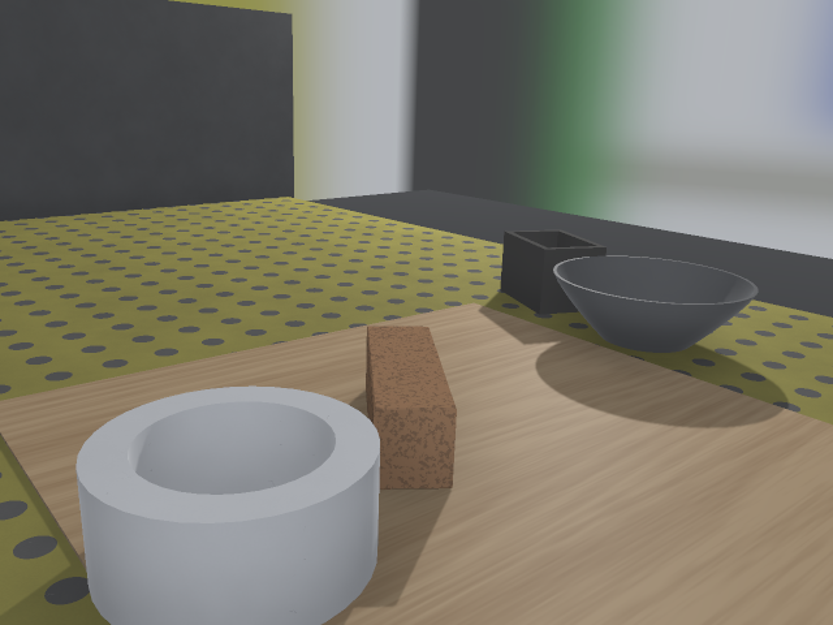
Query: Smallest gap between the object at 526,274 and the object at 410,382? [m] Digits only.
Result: 0.20
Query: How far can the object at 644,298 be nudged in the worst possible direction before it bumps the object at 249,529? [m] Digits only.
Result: 0.25
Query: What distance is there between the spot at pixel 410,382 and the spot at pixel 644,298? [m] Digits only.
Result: 0.32
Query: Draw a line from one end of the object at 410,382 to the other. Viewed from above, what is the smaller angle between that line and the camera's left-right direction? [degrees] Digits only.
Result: 85
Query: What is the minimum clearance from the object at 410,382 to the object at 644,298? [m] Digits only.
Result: 0.13
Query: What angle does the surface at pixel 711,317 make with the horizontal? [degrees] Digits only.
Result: 54
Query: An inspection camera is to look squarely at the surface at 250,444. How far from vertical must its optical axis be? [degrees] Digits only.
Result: 90
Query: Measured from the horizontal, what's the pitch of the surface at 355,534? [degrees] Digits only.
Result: 90
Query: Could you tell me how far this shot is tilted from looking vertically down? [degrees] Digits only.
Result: 73
